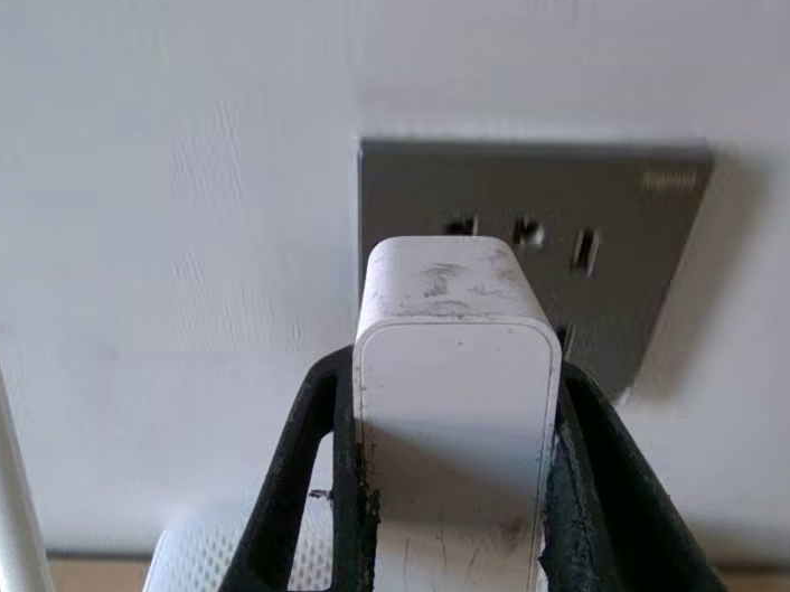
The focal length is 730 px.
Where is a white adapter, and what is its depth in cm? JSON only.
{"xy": [455, 341], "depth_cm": 10.5}
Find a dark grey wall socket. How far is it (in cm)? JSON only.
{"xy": [590, 204], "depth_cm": 19.2}
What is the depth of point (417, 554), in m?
0.121
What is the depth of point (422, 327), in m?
0.104
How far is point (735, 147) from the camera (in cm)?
19.4
